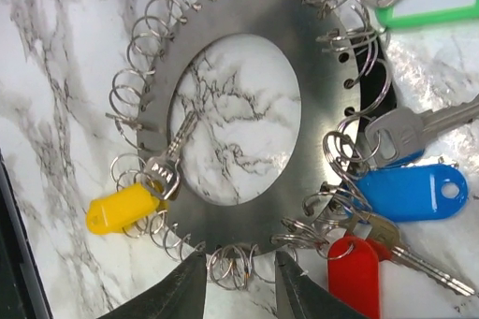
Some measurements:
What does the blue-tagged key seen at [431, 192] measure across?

21 mm

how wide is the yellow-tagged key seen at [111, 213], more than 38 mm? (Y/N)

N

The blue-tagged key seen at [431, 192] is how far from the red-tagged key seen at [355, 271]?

44 mm

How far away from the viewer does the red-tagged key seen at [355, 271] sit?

156 mm

